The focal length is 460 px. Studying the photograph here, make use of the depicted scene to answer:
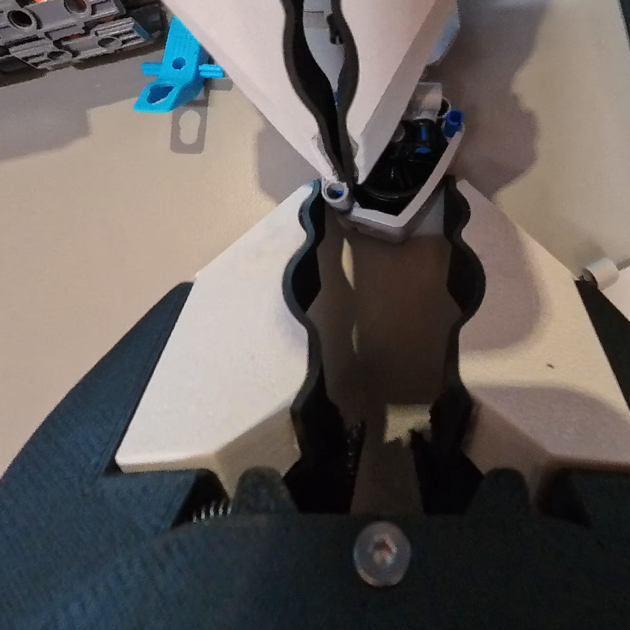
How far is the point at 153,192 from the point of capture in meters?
0.162

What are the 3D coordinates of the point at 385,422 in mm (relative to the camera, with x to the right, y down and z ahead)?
(23, 30, 145)

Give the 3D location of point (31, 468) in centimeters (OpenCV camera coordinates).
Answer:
(-3.6, 1.9, 7.2)

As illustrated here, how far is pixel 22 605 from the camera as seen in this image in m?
0.060

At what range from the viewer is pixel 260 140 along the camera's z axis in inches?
6.16

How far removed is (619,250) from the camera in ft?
0.437

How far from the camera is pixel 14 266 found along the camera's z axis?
16.9 centimetres

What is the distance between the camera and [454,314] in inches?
5.61

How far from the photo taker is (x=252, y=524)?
58 millimetres

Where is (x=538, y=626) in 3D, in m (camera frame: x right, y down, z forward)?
(0.022, 0.029, 0.047)

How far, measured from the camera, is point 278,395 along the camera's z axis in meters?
0.075

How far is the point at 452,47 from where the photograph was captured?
14.5 centimetres
